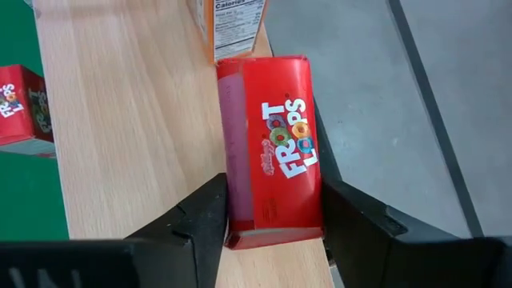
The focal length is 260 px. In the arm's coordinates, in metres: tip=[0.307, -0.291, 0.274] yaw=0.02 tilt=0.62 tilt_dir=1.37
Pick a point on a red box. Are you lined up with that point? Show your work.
Red box: at (272, 148)
Going straight down, the gripper lands at: (280, 188)
Gap right in the picture ~ -0.008 m
Gap up in the picture ~ 0.013 m
Picture right, in the arm's axes = (cos(yaw), sin(yaw)) = (cos(0.02), sin(0.02)) = (1.000, 0.020)
Picture up, in the arm's axes = (-sin(yaw), cos(yaw)) = (-0.020, 1.000)
Move = gap right * picture right + gap up * picture up = -0.008 * (1.000, 0.020) + 0.013 * (-0.020, 1.000) = (-0.008, 0.013) m
New position = tip + move = (0.307, -0.291) + (-0.008, 0.013) = (0.299, -0.278) m
Distance to move = sqrt((-0.008)**2 + 0.013**2) = 0.015 m
Lined up (within 0.02 m)? 0.015 < 0.02, so yes
